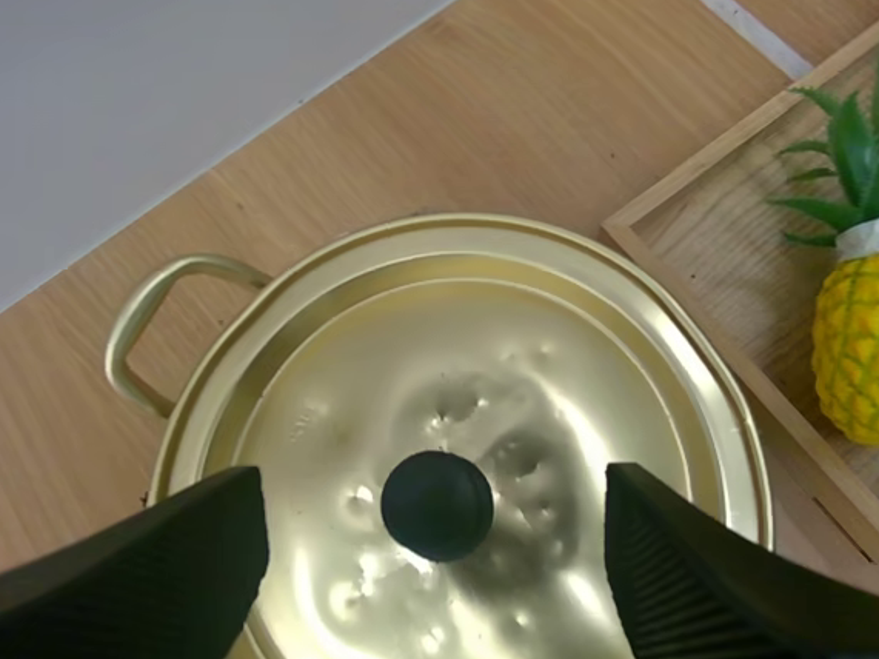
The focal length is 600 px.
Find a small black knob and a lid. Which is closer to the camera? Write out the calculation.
Small black knob: at (436, 498), depth ≈ 13.9 cm
Lid: at (491, 342), depth ≈ 17.8 cm
Depths: 13.9 < 17.8
Answer: small black knob
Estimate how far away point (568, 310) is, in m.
0.18
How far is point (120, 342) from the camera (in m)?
0.17
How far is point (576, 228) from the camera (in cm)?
26.3
